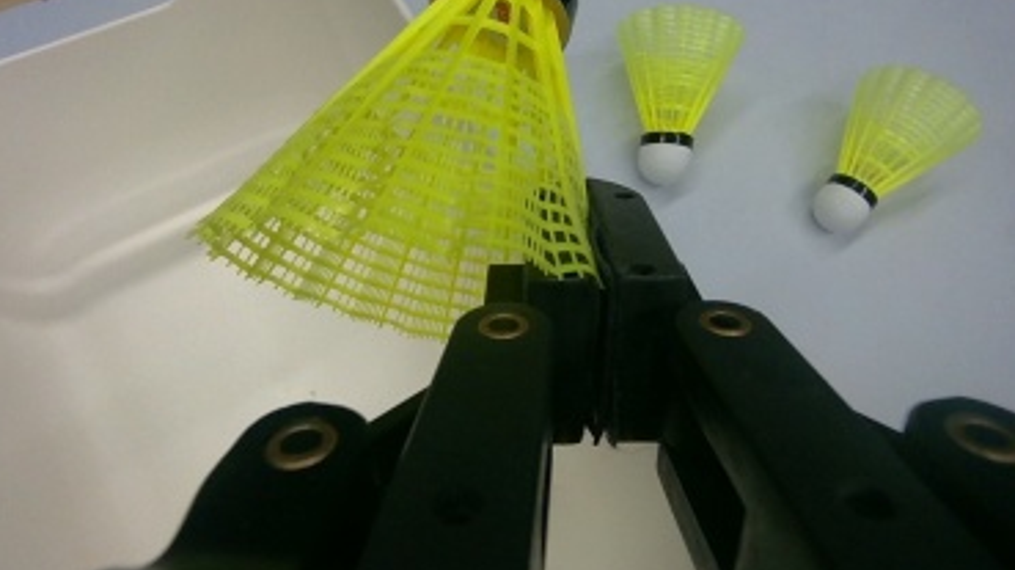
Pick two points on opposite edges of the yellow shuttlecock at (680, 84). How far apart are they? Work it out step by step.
Actual size ≈ 7.9 cm
Endpoints: (680, 6), (680, 174)
Size in the image = 174 - 6 = 168 px
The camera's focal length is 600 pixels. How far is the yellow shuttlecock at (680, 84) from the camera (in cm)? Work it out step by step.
Distance from the camera = focal length * actual size / size in the image = 600 * 7.9 / 168 = 28.2 cm
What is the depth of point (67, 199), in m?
0.260
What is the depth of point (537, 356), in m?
0.074
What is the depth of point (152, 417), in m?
0.250
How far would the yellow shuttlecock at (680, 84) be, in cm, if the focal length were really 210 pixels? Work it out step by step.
Distance from the camera = focal length * actual size / size in the image = 210 * 7.9 / 168 = 9.9 cm
